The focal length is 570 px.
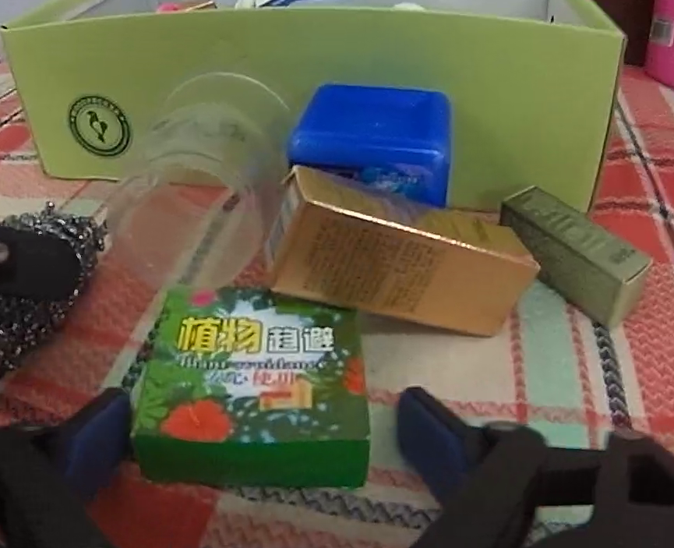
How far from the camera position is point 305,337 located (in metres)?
0.149

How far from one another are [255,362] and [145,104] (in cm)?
15.7

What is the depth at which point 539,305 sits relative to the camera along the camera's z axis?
0.204 meters

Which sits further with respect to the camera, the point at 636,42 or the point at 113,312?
the point at 636,42

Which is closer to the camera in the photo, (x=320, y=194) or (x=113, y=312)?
(x=320, y=194)

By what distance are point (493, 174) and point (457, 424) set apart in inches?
5.79

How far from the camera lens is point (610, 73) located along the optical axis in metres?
0.198

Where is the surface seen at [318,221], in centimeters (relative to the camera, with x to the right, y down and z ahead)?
(-0.5, -1.5, 16.2)

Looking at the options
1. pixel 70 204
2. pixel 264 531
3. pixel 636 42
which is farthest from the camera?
pixel 636 42

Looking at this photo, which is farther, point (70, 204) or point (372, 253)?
point (70, 204)

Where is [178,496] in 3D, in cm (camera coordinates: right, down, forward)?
(-4.0, 5.9, 14.2)

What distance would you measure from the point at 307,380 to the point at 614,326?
121 mm

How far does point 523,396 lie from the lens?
17.0cm

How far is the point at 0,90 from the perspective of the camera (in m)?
0.416

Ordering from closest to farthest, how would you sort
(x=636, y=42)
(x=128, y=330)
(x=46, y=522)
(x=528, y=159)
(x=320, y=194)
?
(x=46, y=522), (x=320, y=194), (x=128, y=330), (x=528, y=159), (x=636, y=42)

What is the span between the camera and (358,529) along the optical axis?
5.35 inches

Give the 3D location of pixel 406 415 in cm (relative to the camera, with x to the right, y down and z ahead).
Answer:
(1.7, 3.3, 13.5)

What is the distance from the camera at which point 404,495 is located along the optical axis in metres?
0.143

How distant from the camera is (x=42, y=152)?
27.4 centimetres

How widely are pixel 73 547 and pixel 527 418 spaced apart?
0.137 meters

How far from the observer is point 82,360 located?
0.181m

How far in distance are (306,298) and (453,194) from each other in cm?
10.3

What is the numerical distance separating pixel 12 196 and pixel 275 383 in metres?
0.220
